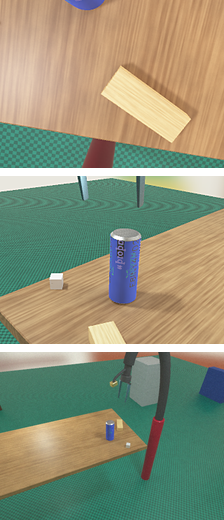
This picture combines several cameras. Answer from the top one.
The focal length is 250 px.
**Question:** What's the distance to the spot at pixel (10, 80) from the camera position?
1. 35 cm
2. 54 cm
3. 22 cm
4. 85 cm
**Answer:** 1.

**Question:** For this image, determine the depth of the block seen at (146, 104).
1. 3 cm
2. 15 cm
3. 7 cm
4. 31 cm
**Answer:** 4.

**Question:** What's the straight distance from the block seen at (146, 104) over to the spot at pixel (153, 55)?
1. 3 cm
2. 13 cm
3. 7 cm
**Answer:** 3.

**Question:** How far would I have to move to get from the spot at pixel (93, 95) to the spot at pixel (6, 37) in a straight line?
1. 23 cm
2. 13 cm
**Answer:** 2.

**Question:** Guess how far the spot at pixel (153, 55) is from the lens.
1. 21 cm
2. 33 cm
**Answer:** 2.

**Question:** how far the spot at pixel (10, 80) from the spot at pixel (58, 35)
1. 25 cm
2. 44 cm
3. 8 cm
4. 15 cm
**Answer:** 3.

